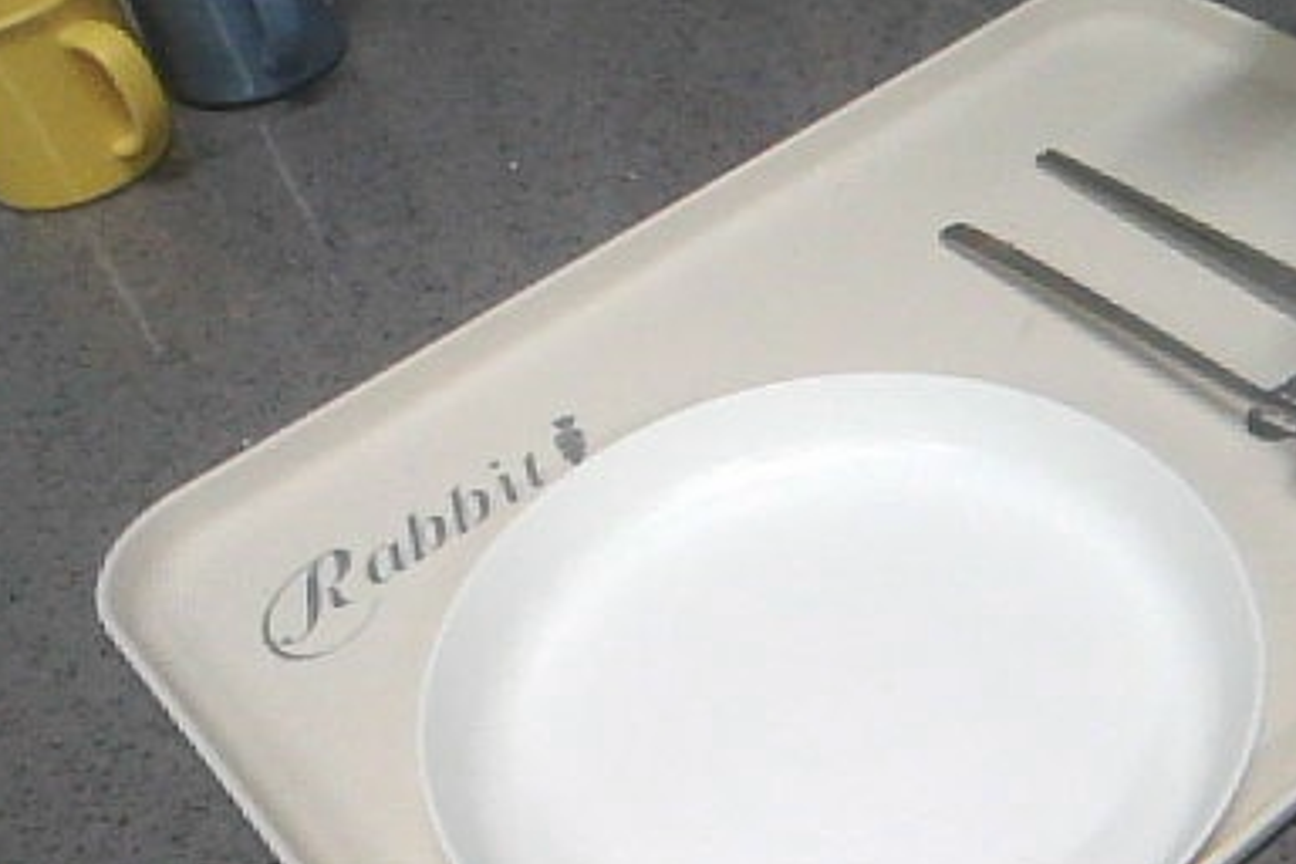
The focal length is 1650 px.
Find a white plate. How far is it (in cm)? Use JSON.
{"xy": [855, 680], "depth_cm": 37.7}
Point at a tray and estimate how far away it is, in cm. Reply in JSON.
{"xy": [275, 599], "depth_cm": 42.3}
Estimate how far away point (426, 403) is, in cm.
46.3
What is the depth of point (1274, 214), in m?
0.470
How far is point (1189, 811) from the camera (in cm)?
33.9
